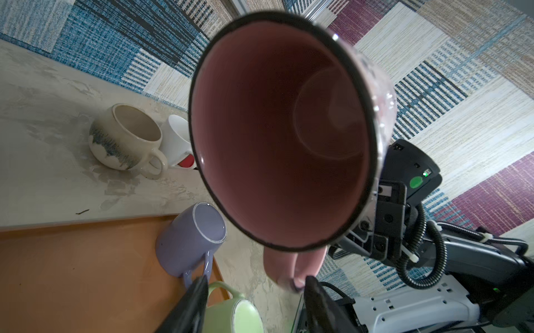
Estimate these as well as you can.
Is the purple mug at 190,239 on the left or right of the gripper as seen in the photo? Left
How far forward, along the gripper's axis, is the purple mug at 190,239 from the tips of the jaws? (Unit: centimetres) About 14.1 centimetres
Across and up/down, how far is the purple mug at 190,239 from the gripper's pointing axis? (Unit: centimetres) Left: 9.6 centimetres, down: 13.7 centimetres
